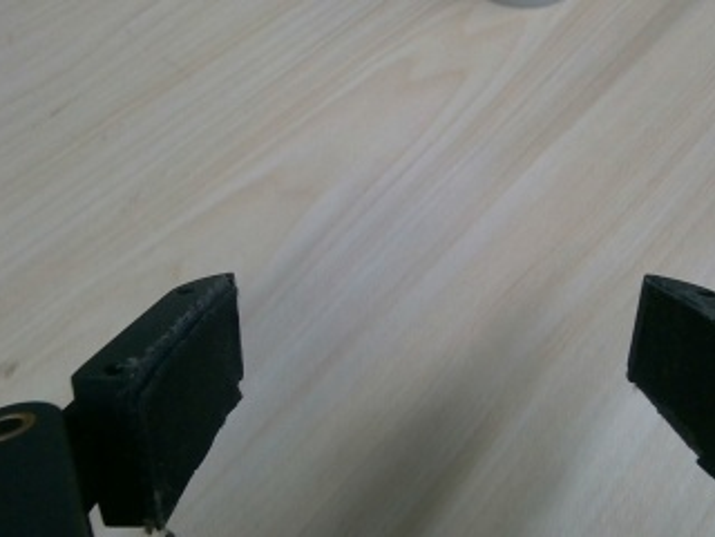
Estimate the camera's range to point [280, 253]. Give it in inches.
6.7 in

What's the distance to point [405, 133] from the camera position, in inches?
7.4 in

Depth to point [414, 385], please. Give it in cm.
14.8 cm

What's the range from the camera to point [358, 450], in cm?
14.2 cm

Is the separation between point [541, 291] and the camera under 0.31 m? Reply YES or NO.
YES

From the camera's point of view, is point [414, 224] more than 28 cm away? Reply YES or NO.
NO

